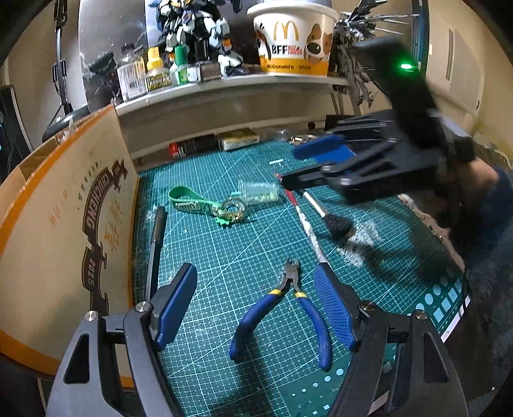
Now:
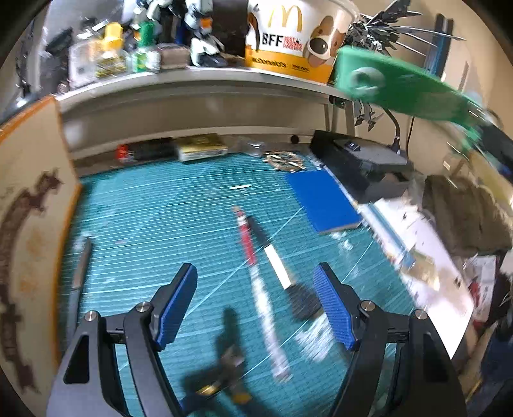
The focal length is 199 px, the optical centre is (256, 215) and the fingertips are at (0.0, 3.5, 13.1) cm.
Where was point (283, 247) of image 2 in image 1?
[316, 194]
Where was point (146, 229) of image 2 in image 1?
[207, 196]
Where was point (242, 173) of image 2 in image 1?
[275, 153]
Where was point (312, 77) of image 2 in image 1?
[314, 73]
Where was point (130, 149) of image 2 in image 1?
[181, 145]
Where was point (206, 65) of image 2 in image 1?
[233, 75]
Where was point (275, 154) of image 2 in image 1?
[298, 137]
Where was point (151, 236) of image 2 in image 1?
[212, 199]
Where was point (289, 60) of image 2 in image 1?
[295, 63]
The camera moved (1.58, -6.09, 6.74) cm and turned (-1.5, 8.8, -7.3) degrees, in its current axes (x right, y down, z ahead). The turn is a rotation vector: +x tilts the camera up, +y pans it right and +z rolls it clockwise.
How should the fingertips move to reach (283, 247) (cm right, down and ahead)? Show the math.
Same point in image 1: (316, 194)
Lens distortion: small
Without the rotation = (316, 194) rotated by (1.5, -8.8, 7.3) degrees = (286, 195)
Disparity in y = 195 - 247 = -52 px
Pixels from centre = 195 - 215 = -20 px
Depth = (focal length * move down - pixels from centre * move ahead) / disparity = (199 * (-6.09) - (-20) * 6.74) / (-52) = (-1211.91 - (-134.8)) / (-52) = -1077.11 / (-52) = 20.7 cm
Right of the camera = (x - centre x) * depth / focal length = (283 - 256) * 20.7 / 199 = 2.8 cm
Down from the camera = (y - centre y) * depth / focal length = (247 - 215) * 20.7 / 199 = 3.3 cm
Offset = (right, down, depth) - fingertips = (2.8, 3.3, 20.7) - (0.0, 3.5, 13.1) = (2.8, -0.2, 7.6) cm
Between the fingers? no
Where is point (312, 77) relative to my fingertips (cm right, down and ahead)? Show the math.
Same point in image 1: (314, 73)
Lens distortion: too large to triangulate
Depth by eye ≈ 20.9 cm
Right of the camera ≈ 7.4 cm
Down from the camera ≈ -18.2 cm
Offset = (right, down, depth) - fingertips = (7.4, -18.2, 20.9) - (0.0, 3.5, 13.1) = (7.4, -21.7, 7.8) cm
Between the fingers? no
